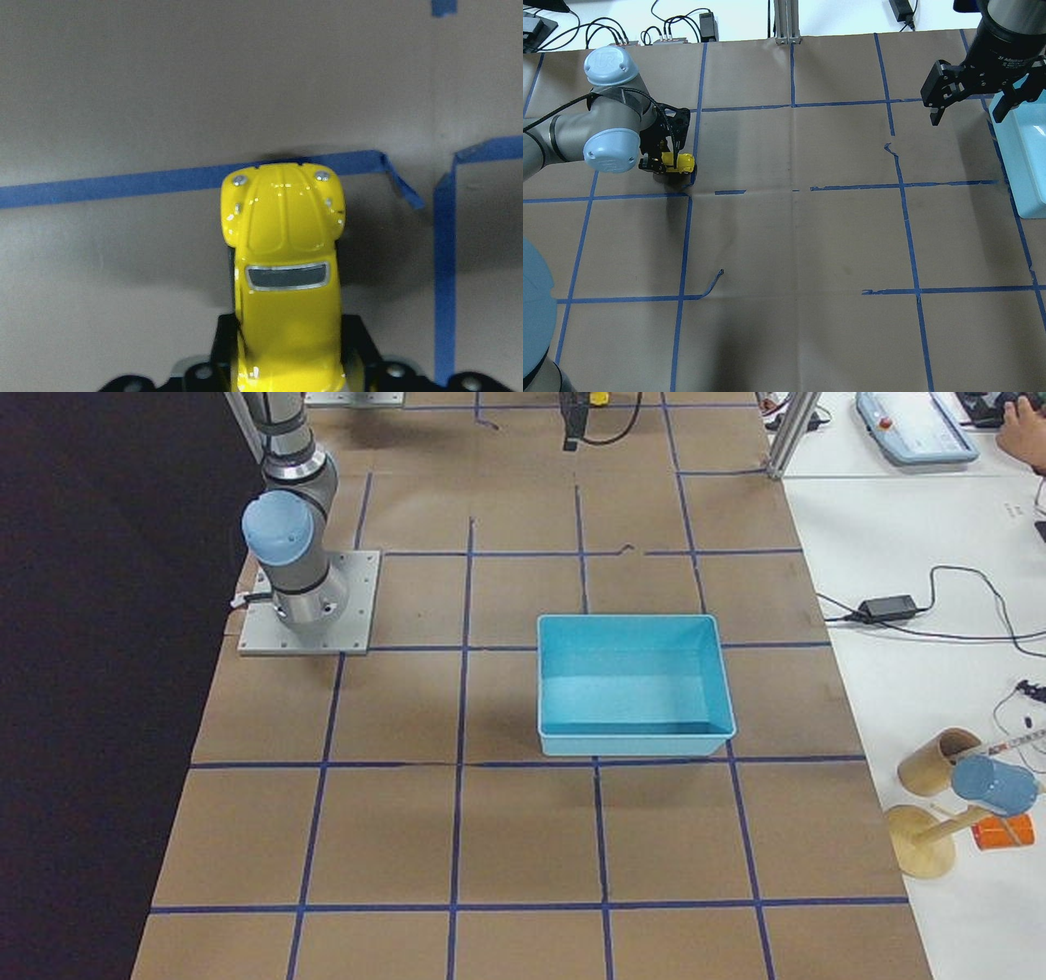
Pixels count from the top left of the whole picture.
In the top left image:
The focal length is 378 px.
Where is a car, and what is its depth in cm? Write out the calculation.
Location: (287, 277)
Edges: (232, 277), (338, 277)
Size in the image = 338 - 232 = 106 px
Actual size ~ 3.8 cm
Distance from the camera = focal length * actual size / size in the image = 378 * 3.8 / 106 = 13.6 cm
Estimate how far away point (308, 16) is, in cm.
15.5
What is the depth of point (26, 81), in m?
0.162
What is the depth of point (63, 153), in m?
0.169
